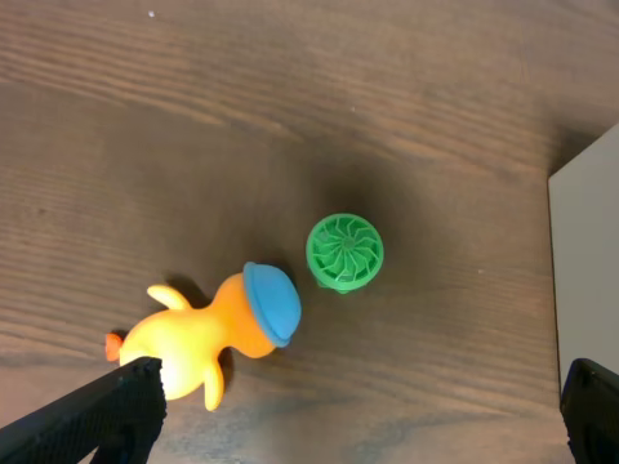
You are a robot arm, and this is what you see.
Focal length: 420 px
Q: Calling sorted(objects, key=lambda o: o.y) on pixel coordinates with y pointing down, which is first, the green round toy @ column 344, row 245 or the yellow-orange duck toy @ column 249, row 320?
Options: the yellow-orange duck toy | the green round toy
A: the green round toy
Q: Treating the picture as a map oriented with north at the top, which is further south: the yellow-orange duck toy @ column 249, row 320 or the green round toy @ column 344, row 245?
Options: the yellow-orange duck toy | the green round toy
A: the yellow-orange duck toy
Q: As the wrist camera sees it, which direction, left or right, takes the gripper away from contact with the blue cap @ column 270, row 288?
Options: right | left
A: right
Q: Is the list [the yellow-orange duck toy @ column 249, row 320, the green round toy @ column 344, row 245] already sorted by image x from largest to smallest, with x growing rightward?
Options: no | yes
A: no
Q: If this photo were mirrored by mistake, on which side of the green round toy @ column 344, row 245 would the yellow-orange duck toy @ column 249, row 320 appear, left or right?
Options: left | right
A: right
